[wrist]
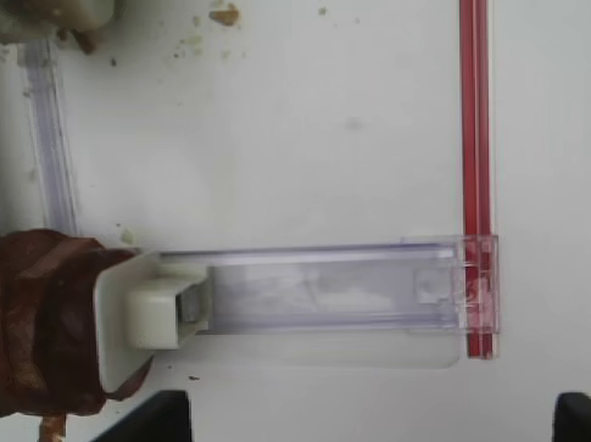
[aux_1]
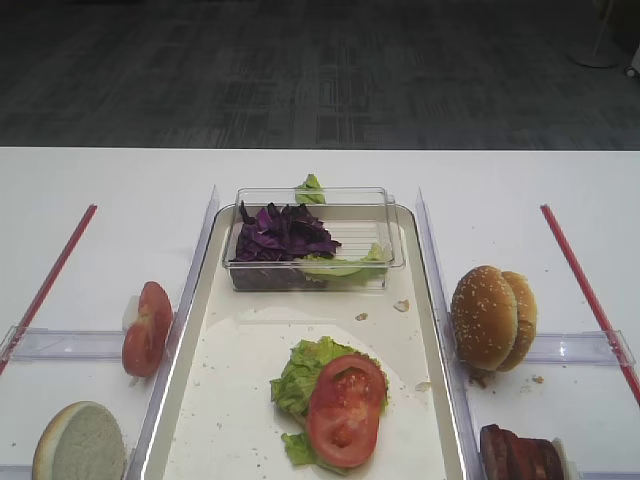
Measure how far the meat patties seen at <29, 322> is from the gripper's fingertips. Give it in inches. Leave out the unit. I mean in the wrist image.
4.6
